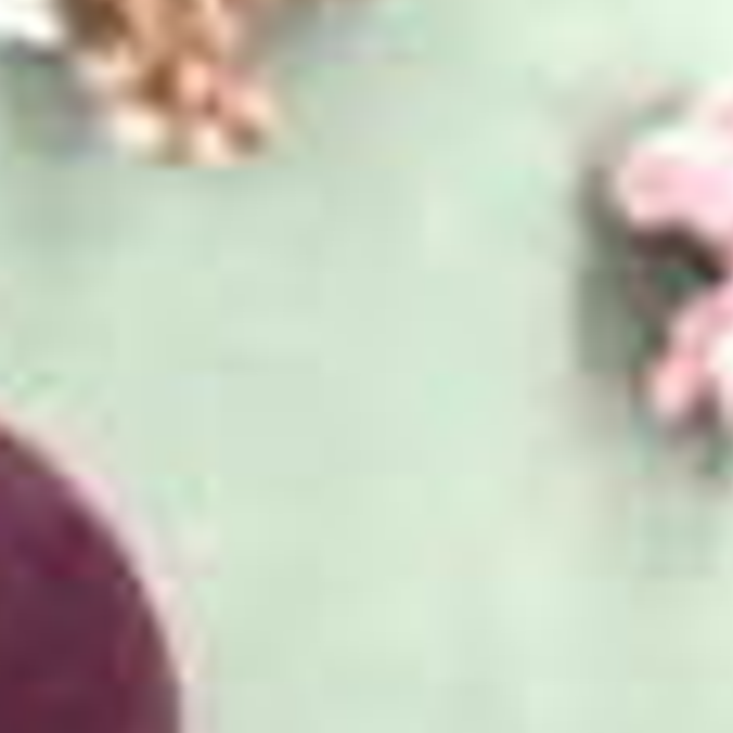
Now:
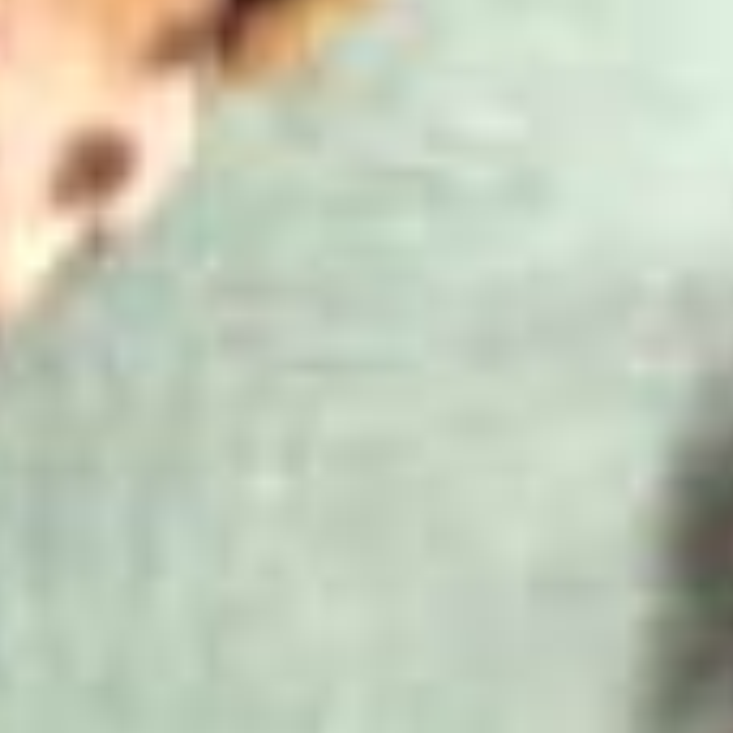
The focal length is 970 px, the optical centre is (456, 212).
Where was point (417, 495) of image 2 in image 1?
[461, 165]
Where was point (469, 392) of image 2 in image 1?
[480, 130]
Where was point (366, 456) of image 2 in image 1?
[443, 145]
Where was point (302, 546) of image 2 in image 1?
[420, 174]
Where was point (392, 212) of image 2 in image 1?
[451, 61]
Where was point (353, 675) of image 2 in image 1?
[437, 236]
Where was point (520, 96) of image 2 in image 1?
[495, 29]
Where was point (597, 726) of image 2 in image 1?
[544, 307]
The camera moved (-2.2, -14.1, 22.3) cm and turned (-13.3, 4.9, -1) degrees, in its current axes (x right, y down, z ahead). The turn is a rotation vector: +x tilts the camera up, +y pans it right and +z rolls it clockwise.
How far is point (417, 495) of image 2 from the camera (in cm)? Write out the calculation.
Same point in image 1: (461, 165)
Lens distortion: small
Without the rotation = (461, 165) rotated by (13.3, -4.9, 1) degrees = (379, -69)
Disparity in y = -69 - 495 = -564 px
Pixels from centre = -69 - 212 = -281 px
Depth = (focal length · move down - pixels from centre · move ahead) / disparity = (970 · (-14.1) - (-281) · 22.3) / (-564) = (-13677 - (-6266.3)) / (-564) = -7410.7 / (-564) = 13.1 cm
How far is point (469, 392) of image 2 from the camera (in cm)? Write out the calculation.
Same point in image 1: (480, 130)
Lens distortion: small
Without the rotation = (480, 130) rotated by (13.3, -4.9, 1) degrees = (399, -106)
Disparity in y = -106 - 392 = -498 px
Pixels from centre = -106 - 212 = -318 px
Depth = (focal length · move down - pixels from centre · move ahead) / disparity = (970 · (-14.1) - (-318) · 22.3) / (-498) = (-13677 - (-7091.4)) / (-498) = -6585.6 / (-498) = 13.2 cm
